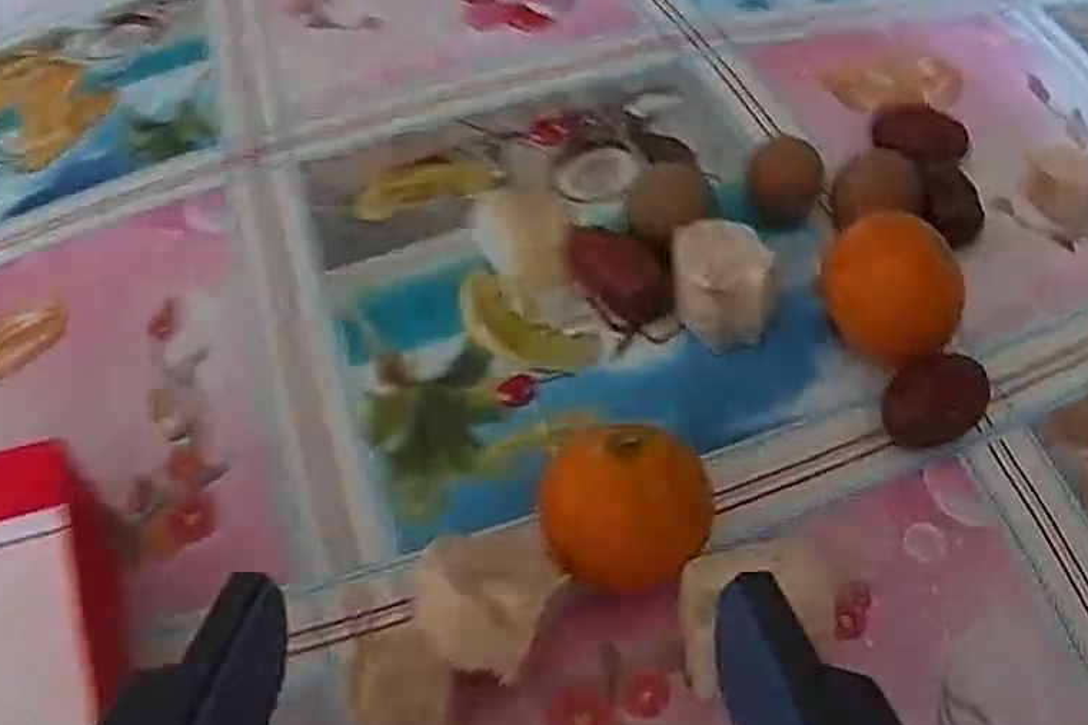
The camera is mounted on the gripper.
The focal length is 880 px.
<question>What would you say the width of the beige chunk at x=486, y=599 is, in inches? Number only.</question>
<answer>0.9</answer>
